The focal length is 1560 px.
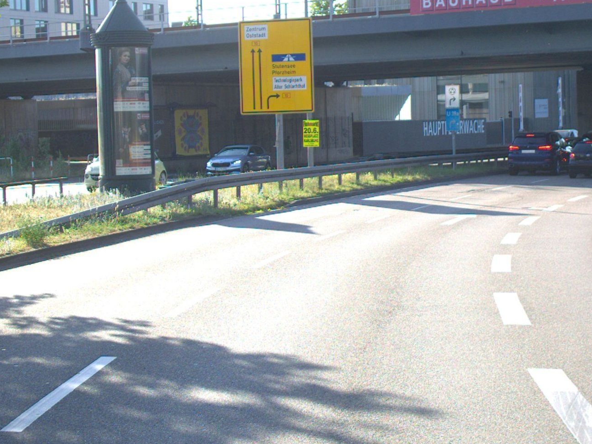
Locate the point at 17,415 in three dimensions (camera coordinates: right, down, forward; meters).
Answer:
(-1.68, 1.16, 9.42)

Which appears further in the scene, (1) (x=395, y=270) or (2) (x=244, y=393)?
(1) (x=395, y=270)

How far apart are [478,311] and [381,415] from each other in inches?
255

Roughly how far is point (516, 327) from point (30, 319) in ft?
15.0

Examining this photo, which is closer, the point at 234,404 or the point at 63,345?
the point at 234,404

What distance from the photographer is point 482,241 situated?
2735cm

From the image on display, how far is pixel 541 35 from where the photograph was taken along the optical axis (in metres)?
66.3

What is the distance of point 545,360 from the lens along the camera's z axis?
40.6 ft

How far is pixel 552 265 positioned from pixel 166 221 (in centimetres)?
959

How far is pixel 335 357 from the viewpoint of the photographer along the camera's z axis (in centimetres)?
1233

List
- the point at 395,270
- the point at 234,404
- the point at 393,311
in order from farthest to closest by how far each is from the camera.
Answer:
the point at 395,270
the point at 393,311
the point at 234,404

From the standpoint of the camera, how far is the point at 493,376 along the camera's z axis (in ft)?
37.7

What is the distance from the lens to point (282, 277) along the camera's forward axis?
19.7m

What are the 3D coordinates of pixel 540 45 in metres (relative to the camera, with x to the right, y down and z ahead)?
(10.40, -7.45, 66.39)

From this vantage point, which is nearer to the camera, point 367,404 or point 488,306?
point 367,404

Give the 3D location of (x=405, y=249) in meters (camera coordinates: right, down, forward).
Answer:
(1.75, 0.44, 25.09)

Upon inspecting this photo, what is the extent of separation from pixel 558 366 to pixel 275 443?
4.01 meters

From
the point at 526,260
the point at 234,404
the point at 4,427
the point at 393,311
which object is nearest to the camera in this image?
the point at 4,427

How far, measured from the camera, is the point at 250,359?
12.2 metres

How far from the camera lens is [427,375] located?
1146 cm

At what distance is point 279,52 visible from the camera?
50065 millimetres

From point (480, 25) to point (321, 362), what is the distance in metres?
54.8

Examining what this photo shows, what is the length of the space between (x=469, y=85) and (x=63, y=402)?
5391 centimetres
